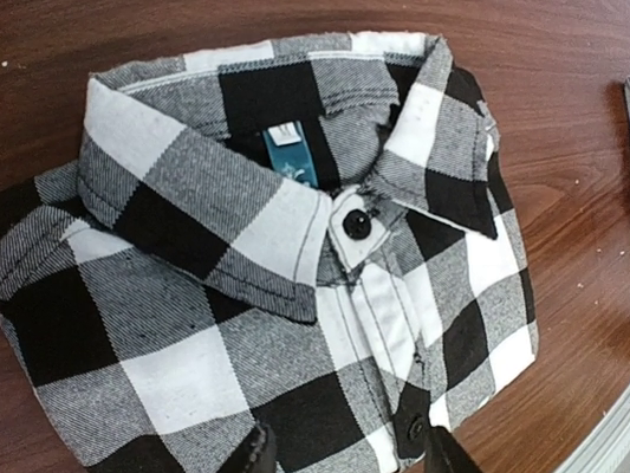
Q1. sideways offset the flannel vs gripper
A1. left 57 mm

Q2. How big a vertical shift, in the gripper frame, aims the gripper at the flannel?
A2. up 17 mm

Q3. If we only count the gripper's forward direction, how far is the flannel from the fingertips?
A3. 44 mm

